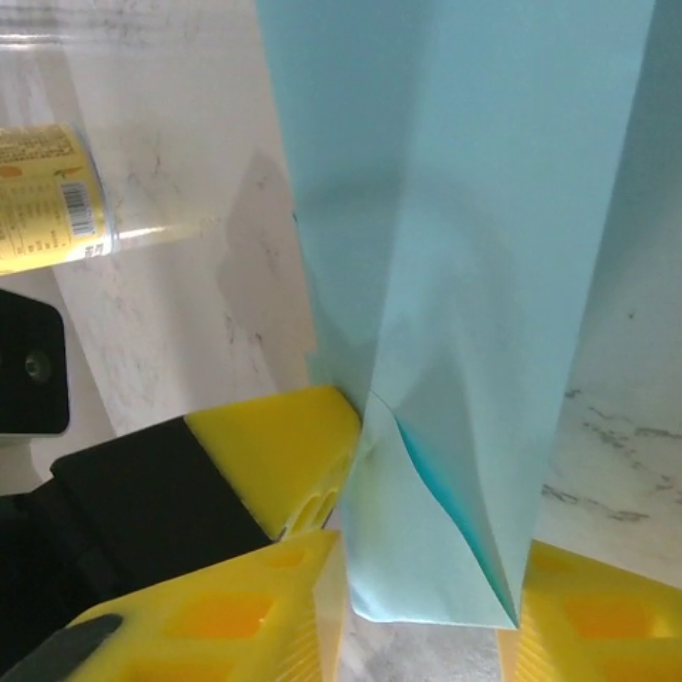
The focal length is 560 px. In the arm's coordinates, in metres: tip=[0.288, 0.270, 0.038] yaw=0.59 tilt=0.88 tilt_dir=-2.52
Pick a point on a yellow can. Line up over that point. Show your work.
Yellow can: pixel (34, 198)
Where the gripper would land: (501, 510)
Offset right in the picture ≈ -0.290 m
Offset up in the picture ≈ 0.018 m
Picture right, in the arm's axes = (cos(yaw), sin(yaw)) = (cos(0.59), sin(0.59)) = (0.831, 0.556)
Picture up, in the arm's axes = (-sin(yaw), cos(yaw)) = (-0.556, 0.831)
Move = offset right × picture right + offset up × picture up = -0.290 × (0.831, 0.556) + 0.018 × (-0.556, 0.831) = (-0.251, -0.146) m
Target = tip + move = (0.288, 0.270) + (-0.251, -0.146) = (0.037, 0.124) m
Distance to move = √((-0.251)² + (-0.146)²) = 0.290 m
Lined up already (within 0.02 m)? 0.290 ≥ 0.02, so no
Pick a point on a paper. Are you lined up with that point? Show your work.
Paper: pixel (453, 131)
Where the gripper would land: (501, 510)
Offset right in the picture ≈ -0.022 m
Offset up in the picture ≈ 0.065 m
Picture right, in the arm's axes = (cos(yaw), sin(yaw)) = (cos(0.59), sin(0.59)) = (0.831, 0.556)
Picture up, in the arm's axes = (-sin(yaw), cos(yaw)) = (-0.556, 0.831)
Move = offset right × picture right + offset up × picture up = -0.022 × (0.831, 0.556) + 0.065 × (-0.556, 0.831) = (-0.054, 0.042) m
Target = tip + move = (0.288, 0.270) + (-0.054, 0.042) = (0.234, 0.312) m
Distance to move = √((-0.054)² + 0.042²) = 0.068 m
Lined up (within 0.02 m)? 0.068 ≥ 0.02, so no
